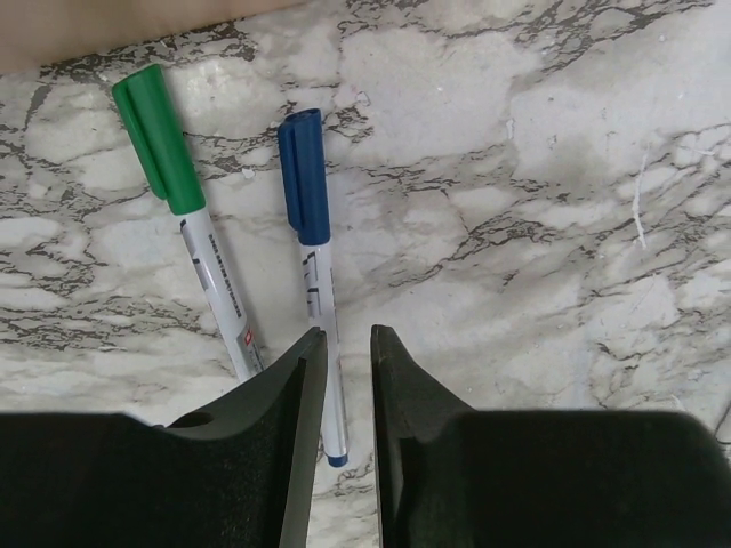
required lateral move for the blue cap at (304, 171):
left
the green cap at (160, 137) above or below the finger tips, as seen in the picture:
above
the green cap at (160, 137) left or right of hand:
left
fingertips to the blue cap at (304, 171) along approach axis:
3.1 centimetres
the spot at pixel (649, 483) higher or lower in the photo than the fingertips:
lower
